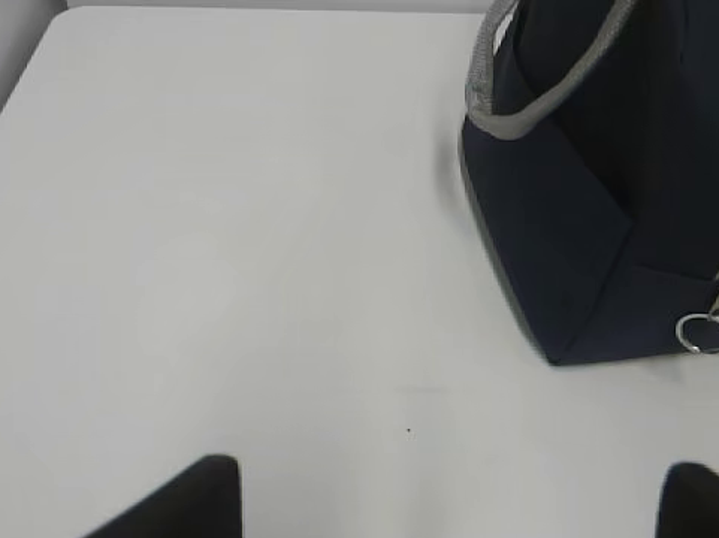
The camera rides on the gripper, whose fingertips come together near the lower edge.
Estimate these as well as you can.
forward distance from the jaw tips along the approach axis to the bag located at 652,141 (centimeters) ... 24.9
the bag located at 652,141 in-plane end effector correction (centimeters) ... right: 9.3, then up: 3.3
